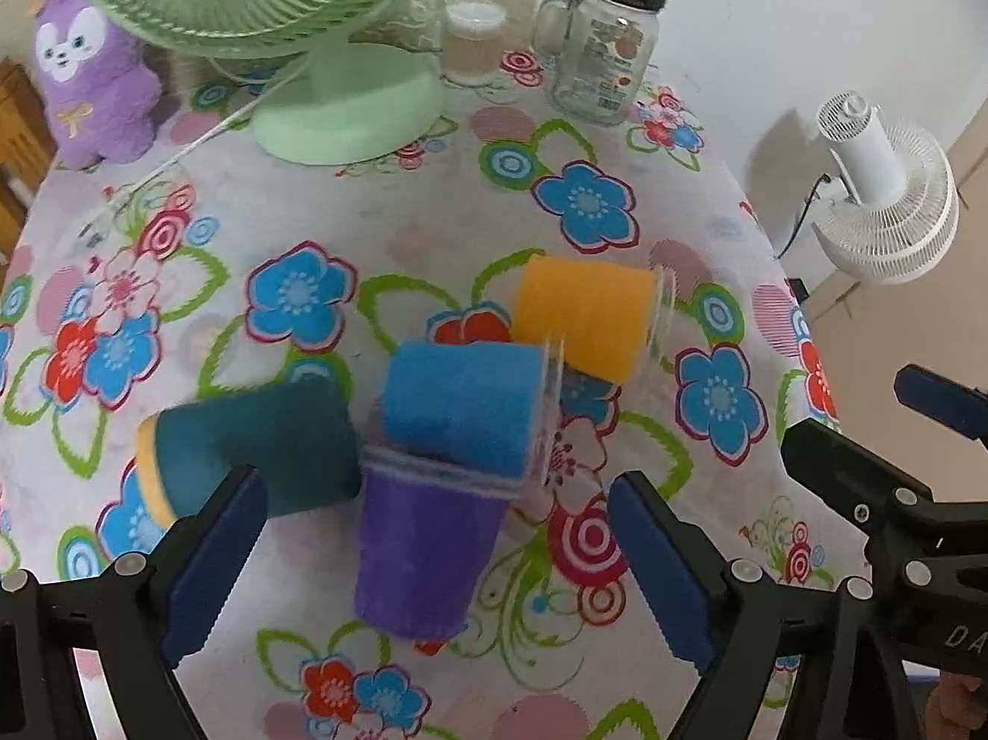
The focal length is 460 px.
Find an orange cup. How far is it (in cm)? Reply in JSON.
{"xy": [584, 312], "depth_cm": 22.2}
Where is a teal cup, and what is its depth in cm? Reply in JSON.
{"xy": [259, 454], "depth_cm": 19.6}
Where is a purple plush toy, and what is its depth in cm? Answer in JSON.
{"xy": [90, 76], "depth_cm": 26.5}
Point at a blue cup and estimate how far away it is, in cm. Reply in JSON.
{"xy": [464, 405], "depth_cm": 20.0}
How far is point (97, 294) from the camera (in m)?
0.29
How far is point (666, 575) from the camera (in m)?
0.08
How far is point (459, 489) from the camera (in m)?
0.17
